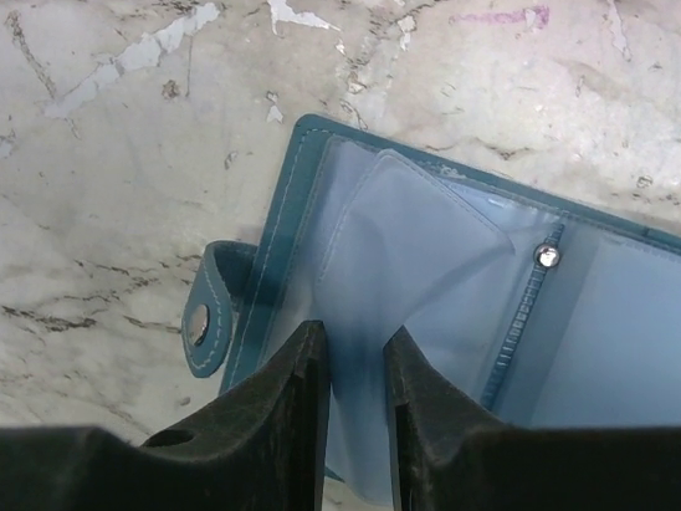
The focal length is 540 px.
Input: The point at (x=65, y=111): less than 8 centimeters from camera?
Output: no
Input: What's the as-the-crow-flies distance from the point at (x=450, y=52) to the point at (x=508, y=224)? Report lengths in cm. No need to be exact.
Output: 5 centimeters
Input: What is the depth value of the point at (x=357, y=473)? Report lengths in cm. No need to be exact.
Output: 17 centimeters
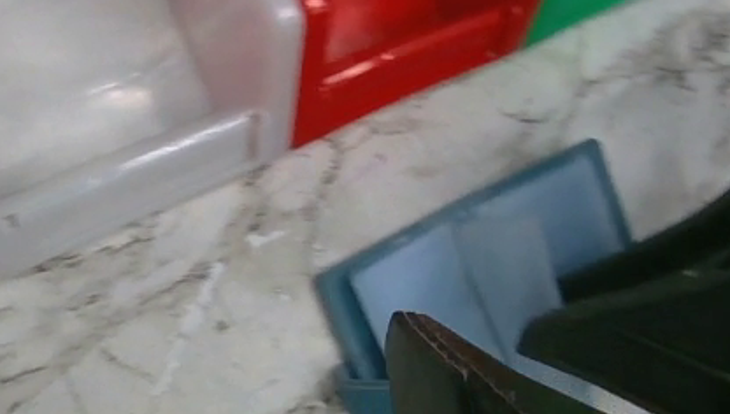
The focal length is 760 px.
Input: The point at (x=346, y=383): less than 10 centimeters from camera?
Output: no
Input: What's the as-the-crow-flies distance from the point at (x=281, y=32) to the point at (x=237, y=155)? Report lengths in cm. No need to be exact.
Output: 5 centimeters
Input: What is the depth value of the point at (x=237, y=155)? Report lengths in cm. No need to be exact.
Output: 28 centimeters
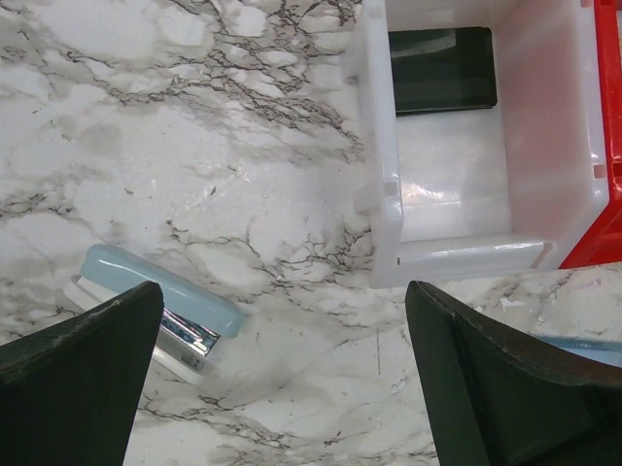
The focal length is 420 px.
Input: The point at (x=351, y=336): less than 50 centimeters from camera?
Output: yes
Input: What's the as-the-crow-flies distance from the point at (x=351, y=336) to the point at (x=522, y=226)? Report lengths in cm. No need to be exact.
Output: 14 centimeters
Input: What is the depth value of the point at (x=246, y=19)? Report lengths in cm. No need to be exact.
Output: 28 centimeters
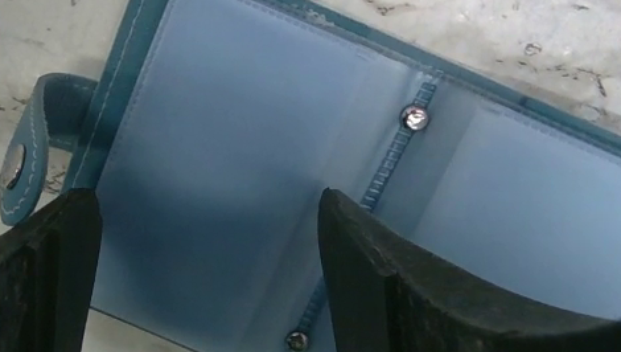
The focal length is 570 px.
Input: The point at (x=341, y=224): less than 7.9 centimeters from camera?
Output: no
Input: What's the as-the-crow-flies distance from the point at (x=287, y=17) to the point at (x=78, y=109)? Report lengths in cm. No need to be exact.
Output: 6 centimeters
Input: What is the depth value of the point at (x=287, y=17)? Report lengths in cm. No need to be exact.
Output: 14 centimeters
